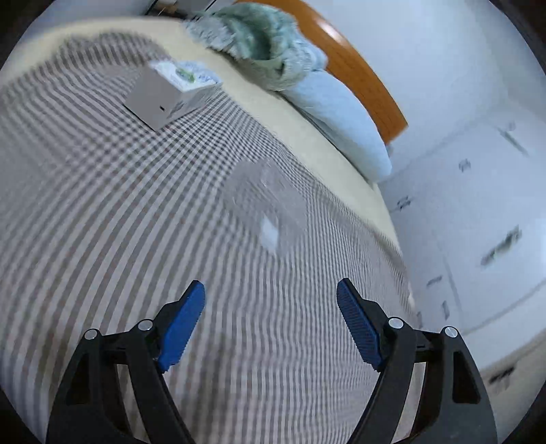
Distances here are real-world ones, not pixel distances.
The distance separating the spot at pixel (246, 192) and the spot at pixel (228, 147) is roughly 9.0cm.
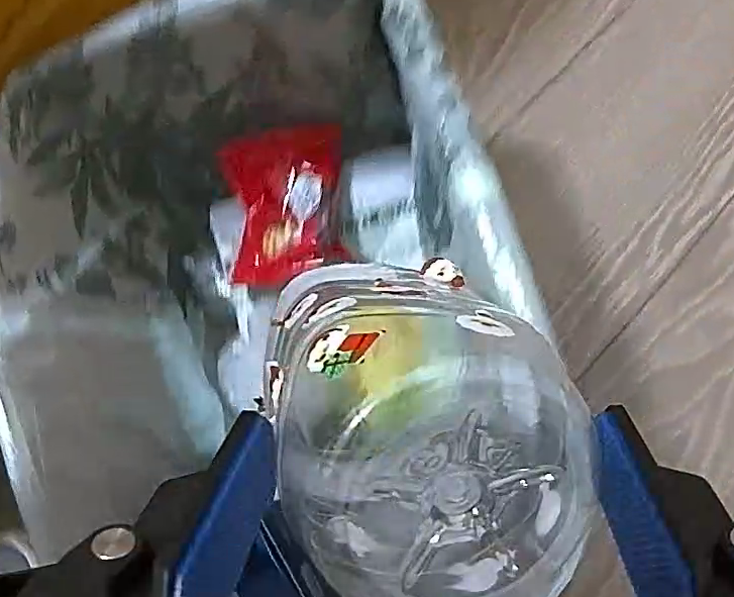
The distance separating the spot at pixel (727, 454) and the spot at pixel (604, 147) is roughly 20.5cm.
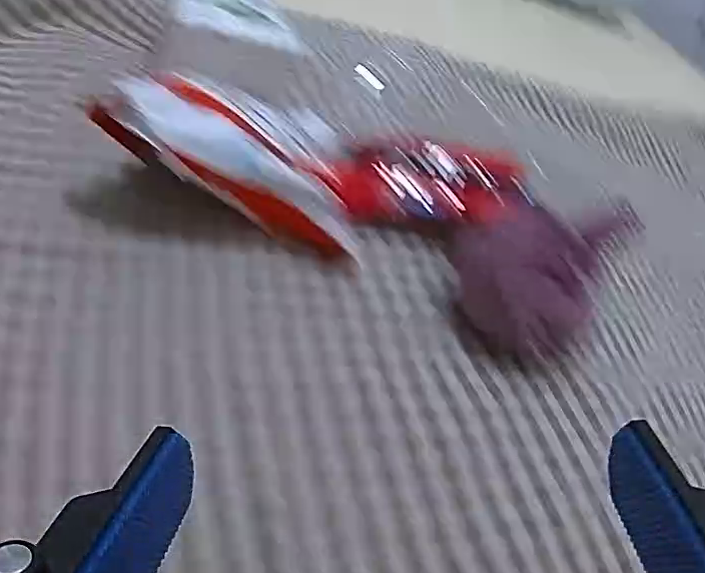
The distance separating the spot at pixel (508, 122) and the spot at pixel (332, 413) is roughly 40.4cm.
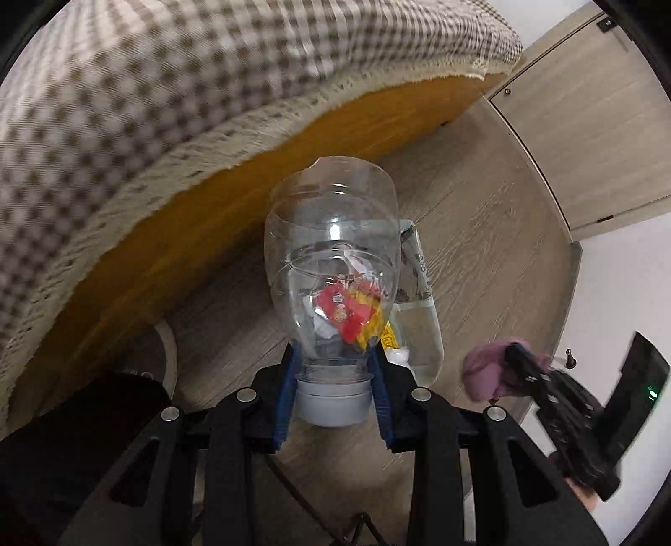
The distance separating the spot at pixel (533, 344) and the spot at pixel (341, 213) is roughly 100.4cm.
